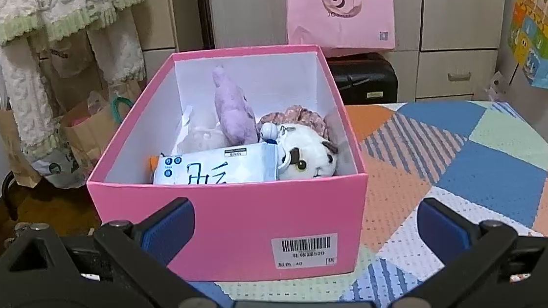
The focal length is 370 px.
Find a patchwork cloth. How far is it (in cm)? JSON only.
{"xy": [470, 155], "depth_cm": 43.5}
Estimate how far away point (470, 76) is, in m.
1.302
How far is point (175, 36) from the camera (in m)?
1.260
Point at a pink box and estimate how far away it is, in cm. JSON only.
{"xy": [242, 221], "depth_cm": 24.9}
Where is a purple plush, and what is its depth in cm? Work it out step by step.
Position in the image: (234, 111)
Opposite edges: (216, 110), (247, 101)
Size in the image = sqrt((247 - 216)^2 + (110 - 101)^2) = 32 px
Physical size ≈ 3.5 cm
Depth = focal length * physical size / size in the image = 370 * 3.5 / 32 = 40.5 cm
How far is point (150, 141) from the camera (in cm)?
37.6
